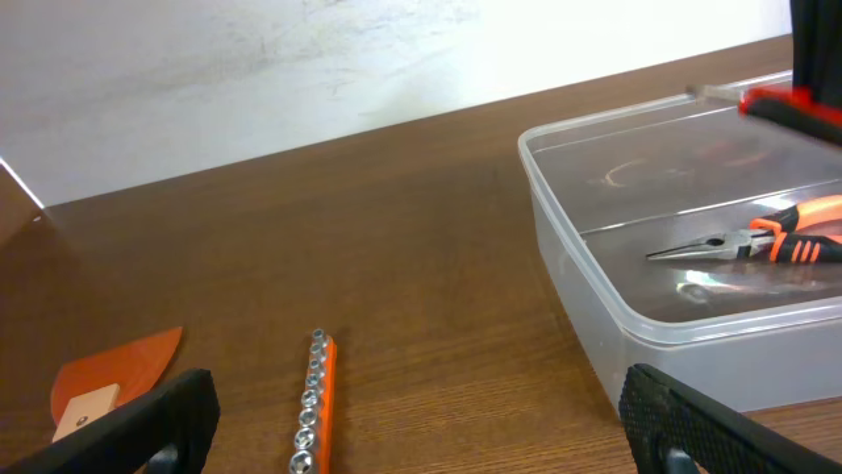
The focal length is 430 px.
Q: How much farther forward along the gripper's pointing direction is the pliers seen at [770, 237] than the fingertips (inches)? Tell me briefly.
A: Approx. 7.6 in.
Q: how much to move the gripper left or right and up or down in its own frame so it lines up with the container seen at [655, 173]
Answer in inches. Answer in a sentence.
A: Move the gripper 6.9 in to the right and 1.0 in down.
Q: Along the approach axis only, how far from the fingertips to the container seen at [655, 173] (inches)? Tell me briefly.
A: 9.3 in or so.
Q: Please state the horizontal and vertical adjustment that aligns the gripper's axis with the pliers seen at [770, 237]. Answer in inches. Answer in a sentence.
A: The sideways and vertical offset from the gripper's axis to the pliers seen at [770, 237] is 9.4 in to the right and 2.2 in down.
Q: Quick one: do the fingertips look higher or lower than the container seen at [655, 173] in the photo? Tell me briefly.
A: The fingertips are lower in the photo.
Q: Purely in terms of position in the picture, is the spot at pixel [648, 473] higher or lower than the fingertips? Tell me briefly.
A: In the picture, the spot at pixel [648, 473] appears lower than the fingertips.
